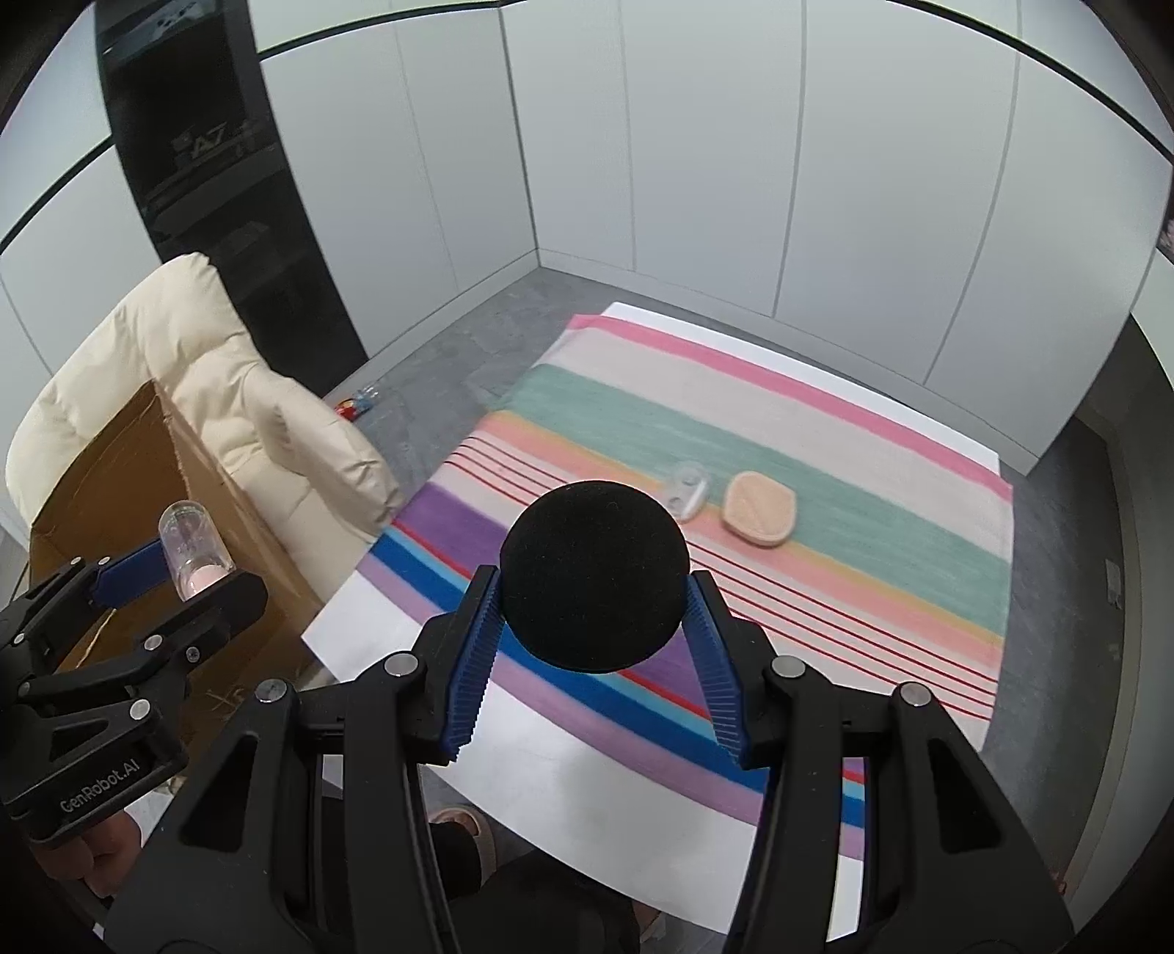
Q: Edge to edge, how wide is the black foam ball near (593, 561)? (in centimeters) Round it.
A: Close to 5 cm.
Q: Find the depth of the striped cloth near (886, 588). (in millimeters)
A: About 308 mm.
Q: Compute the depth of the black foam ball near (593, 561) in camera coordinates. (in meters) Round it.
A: 0.11 m.
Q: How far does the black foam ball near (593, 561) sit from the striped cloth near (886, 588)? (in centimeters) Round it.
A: Roughly 32 cm in a straight line.
